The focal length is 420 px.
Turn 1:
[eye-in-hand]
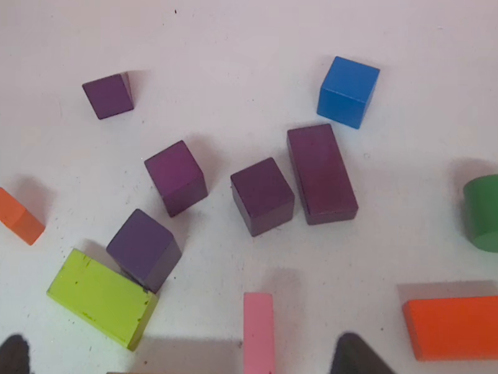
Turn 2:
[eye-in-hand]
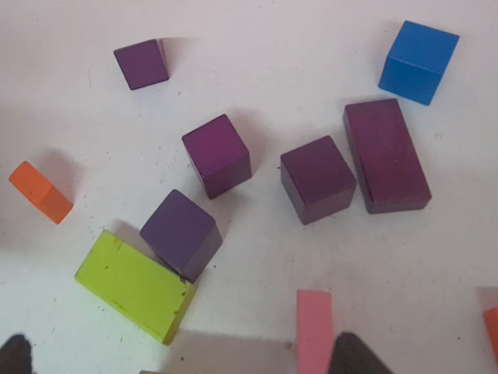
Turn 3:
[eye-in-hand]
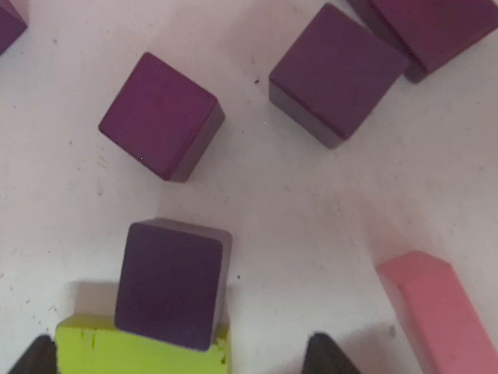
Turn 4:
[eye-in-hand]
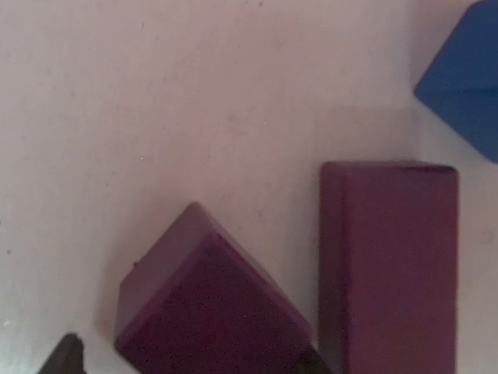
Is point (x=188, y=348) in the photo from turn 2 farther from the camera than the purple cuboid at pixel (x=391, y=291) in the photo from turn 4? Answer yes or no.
yes
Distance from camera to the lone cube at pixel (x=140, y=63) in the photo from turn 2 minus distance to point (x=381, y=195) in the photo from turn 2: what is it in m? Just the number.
0.039
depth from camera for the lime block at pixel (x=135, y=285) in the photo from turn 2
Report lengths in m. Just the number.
0.226
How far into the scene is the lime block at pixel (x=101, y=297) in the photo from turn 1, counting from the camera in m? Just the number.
0.248
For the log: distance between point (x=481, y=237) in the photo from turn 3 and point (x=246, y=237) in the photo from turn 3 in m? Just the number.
0.077
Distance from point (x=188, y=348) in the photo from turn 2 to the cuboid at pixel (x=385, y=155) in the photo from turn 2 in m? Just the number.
0.143
